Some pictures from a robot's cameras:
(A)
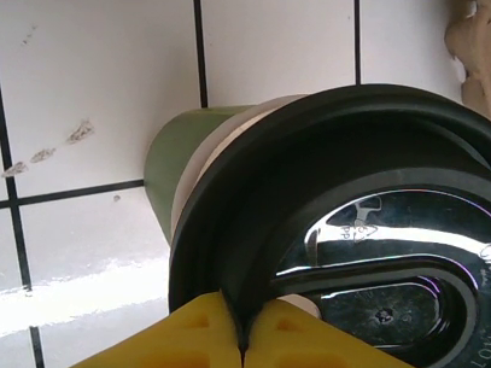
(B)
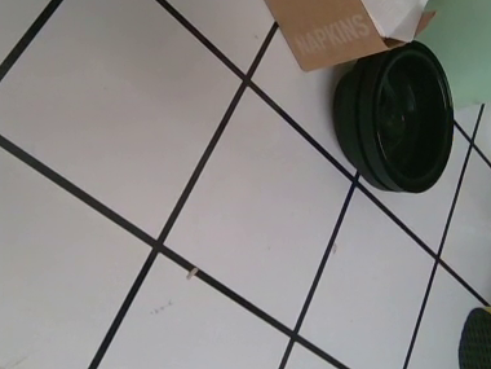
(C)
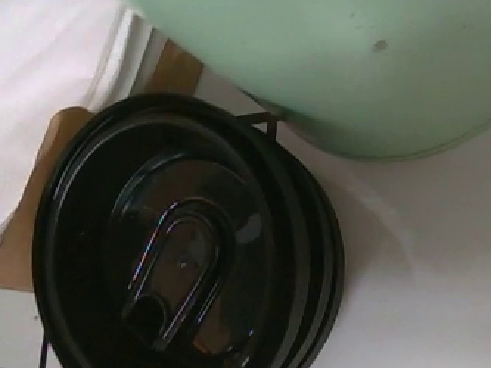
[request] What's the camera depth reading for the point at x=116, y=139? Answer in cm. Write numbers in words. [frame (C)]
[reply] seventeen centimetres
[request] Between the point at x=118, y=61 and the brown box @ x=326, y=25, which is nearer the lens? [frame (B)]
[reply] the point at x=118, y=61
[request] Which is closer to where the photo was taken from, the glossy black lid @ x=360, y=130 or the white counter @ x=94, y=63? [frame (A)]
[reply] the glossy black lid
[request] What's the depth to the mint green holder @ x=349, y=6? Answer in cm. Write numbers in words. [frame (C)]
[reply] twelve centimetres
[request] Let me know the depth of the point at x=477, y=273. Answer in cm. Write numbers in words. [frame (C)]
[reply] sixteen centimetres
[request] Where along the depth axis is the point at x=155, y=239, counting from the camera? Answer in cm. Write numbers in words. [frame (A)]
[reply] twenty-six centimetres
